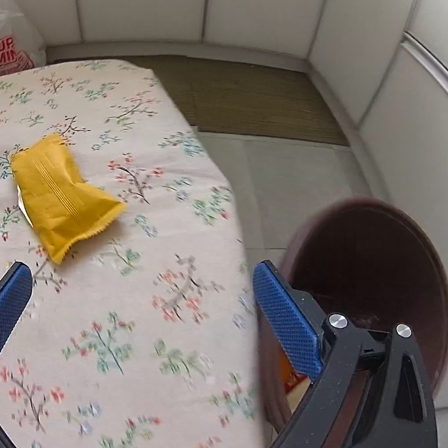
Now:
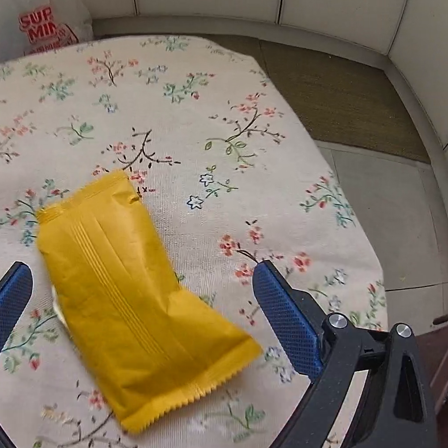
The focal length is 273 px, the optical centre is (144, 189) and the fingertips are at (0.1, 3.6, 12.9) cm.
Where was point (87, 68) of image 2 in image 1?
[40, 83]
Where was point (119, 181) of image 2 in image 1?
[55, 137]
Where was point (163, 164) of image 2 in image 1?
[80, 132]
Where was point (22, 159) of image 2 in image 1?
[0, 136]
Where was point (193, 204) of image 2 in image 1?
[95, 148]
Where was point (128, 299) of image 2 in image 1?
[55, 180]
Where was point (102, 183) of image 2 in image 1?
[46, 139]
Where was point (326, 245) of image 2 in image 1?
[175, 164]
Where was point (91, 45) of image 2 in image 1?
[42, 68]
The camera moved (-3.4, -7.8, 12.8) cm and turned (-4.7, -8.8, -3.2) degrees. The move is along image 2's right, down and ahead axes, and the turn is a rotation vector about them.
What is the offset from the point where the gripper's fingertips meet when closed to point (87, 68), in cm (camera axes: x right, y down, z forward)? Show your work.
Match in image 1: (40, 83)
Lens distortion: too large to triangulate
Estimated depth ≈ 24.9 cm
Right of the camera ≈ -5.7 cm
Down from the camera ≈ -12.1 cm
Offset = (right, down, depth) − fingertips = (-5.7, -12.1, 24.9) − (0.1, 3.6, 12.9) = (-5.8, -15.7, 12.0) cm
Is that point where the fingertips would close? no
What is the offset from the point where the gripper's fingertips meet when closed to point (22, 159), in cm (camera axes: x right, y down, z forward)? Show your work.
Match in image 1: (0, 136)
Lens distortion: too large to triangulate
Estimated depth ≈ 19.6 cm
Right of the camera ≈ -9.5 cm
Down from the camera ≈ -2.4 cm
Offset = (right, down, depth) − fingertips = (-9.5, -2.4, 19.6) − (0.1, 3.6, 12.9) = (-9.6, -6.0, 6.7) cm
Is that point where the fingertips would close? no
